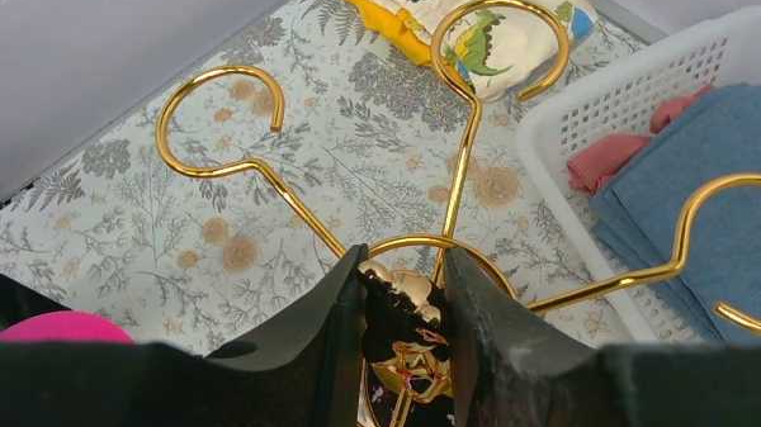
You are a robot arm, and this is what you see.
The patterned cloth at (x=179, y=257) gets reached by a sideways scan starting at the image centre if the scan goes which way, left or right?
Left.
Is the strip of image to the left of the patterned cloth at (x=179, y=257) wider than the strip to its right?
No.
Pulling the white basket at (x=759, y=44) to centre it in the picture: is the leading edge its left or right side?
Left.
